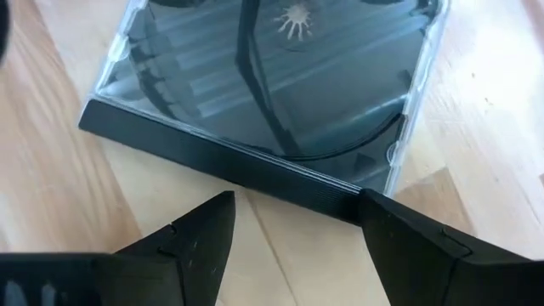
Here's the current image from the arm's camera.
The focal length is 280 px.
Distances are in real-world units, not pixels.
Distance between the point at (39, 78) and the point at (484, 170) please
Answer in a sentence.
Going straight from the point at (39, 78) to the point at (484, 170) covers 193 millimeters.

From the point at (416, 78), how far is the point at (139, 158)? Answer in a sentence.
Measured point to point, the point at (416, 78) and the point at (139, 158) are 124 millimeters apart.

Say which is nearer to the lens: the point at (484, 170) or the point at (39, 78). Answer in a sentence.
Of the point at (484, 170) and the point at (39, 78), the shallower in depth is the point at (39, 78).

